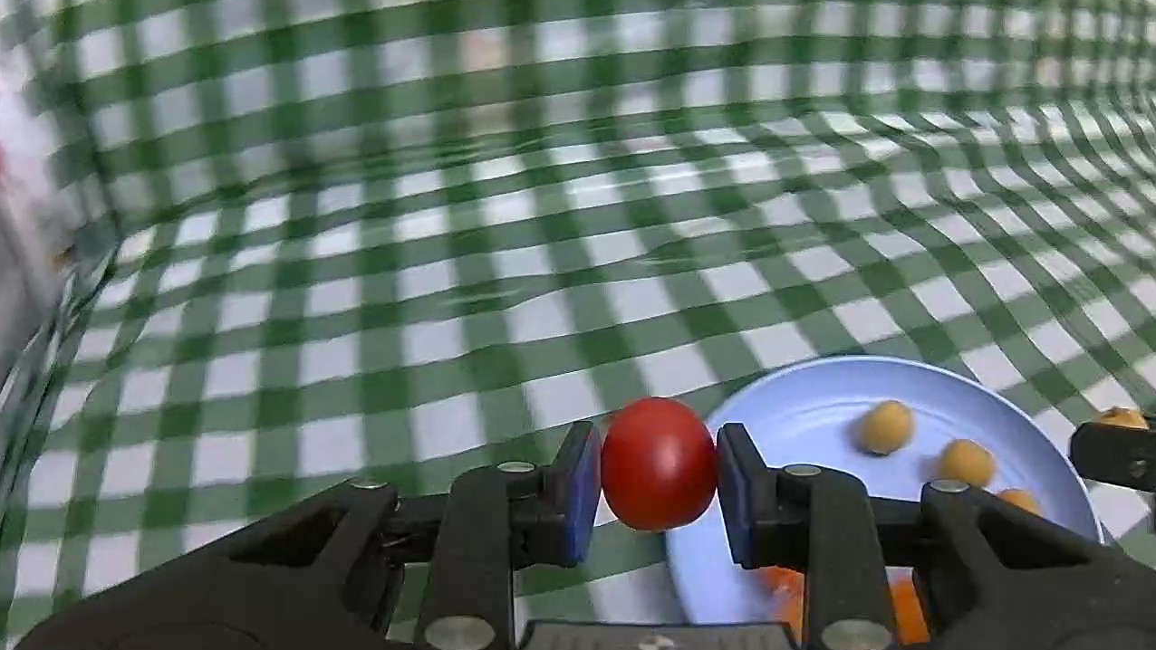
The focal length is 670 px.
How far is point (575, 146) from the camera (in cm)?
53.3
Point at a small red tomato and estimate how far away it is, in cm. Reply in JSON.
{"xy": [658, 457], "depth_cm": 13.5}
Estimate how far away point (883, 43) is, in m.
0.596
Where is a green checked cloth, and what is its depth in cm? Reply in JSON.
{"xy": [496, 62], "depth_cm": 48.8}
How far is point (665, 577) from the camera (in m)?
0.265
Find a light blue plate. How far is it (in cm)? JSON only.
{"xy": [798, 413], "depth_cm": 32.4}
